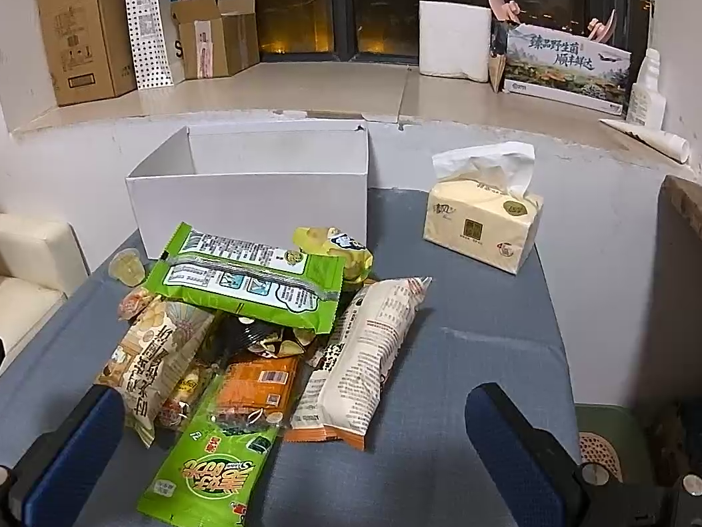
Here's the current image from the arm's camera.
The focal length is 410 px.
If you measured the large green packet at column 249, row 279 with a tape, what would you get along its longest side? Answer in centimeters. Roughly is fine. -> 15 centimeters.
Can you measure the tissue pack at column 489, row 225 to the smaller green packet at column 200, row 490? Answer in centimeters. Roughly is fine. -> 40 centimeters.
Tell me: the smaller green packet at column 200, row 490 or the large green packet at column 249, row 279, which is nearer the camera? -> The smaller green packet.
